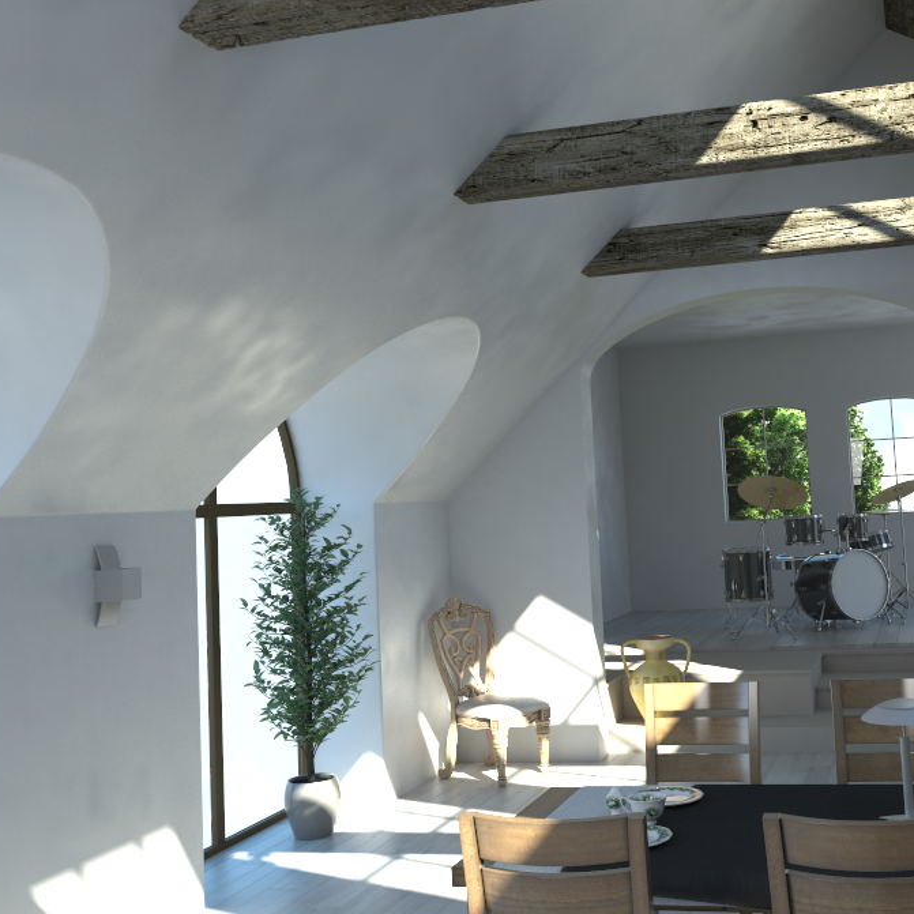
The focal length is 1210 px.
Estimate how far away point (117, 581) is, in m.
4.872
